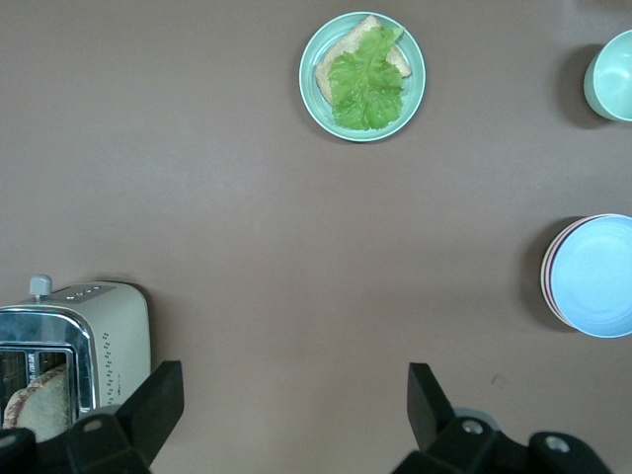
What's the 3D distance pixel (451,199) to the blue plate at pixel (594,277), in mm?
Around 276 mm, point to point.

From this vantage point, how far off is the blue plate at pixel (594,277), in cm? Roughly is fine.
Depth: 64 cm.

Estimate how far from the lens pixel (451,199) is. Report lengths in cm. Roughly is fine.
Approximately 64 cm.

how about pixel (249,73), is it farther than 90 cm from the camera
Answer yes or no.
No

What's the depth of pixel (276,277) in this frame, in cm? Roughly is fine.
Estimated at 65 cm.

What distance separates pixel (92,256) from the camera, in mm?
About 644 mm.

